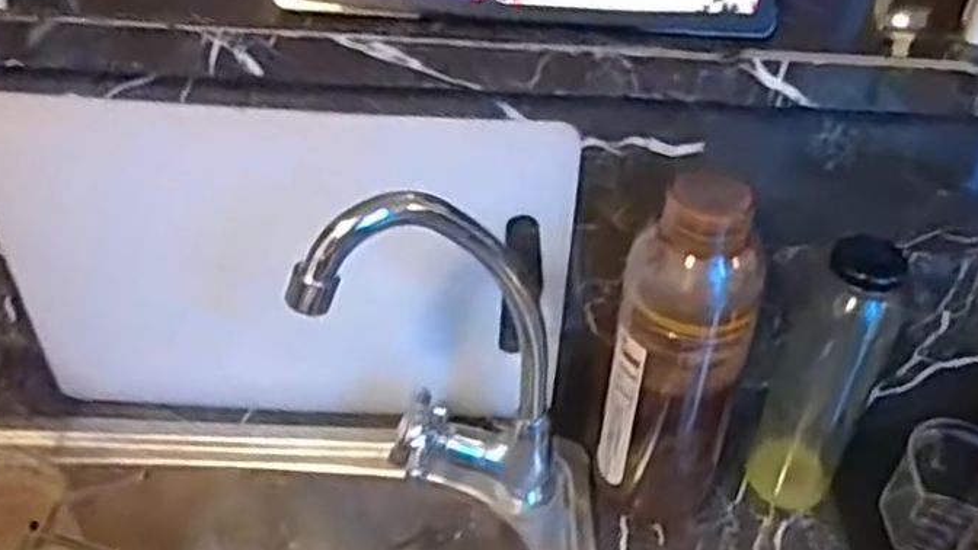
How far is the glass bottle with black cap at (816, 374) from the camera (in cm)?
56.3
